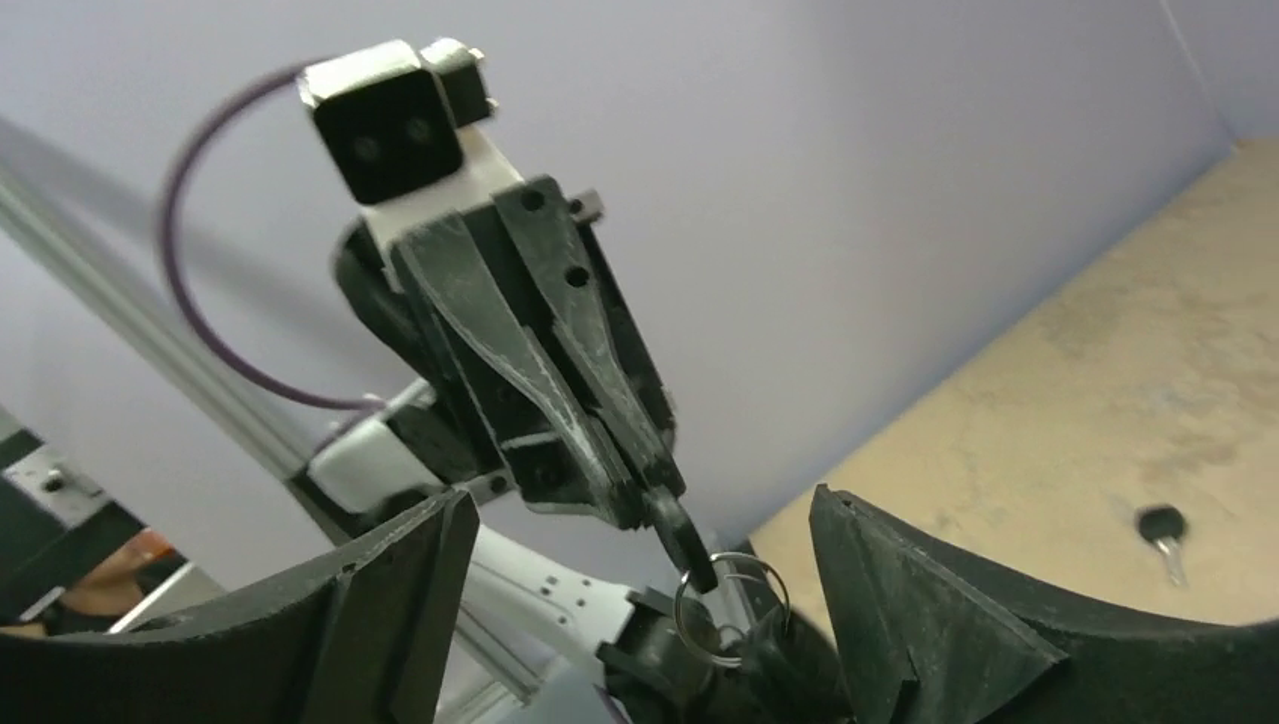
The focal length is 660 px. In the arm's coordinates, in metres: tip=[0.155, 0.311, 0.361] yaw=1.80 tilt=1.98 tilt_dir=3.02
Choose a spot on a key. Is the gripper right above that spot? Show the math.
Key: at (676, 531)
Where the gripper would land: (653, 498)
Gap right in the picture ≈ 0.003 m
Gap up in the picture ≈ -0.014 m
Picture right, in the arm's axes = (cos(yaw), sin(yaw)) = (cos(1.80), sin(1.80)) = (-0.227, 0.974)
Picture up, in the arm's axes = (-sin(yaw), cos(yaw)) = (-0.974, -0.227)
Move = gap right × picture right + gap up × picture up = 0.003 × (-0.227, 0.974) + (-0.014) × (-0.974, -0.227) = (0.013, 0.006) m
Goal = tip + move = (0.155, 0.311) + (0.013, 0.006) = (0.168, 0.317) m
Length of the move = √(0.013² + 0.006²) = 0.014 m
Lined up (within 0.02 m)? 0.014 < 0.02, so yes
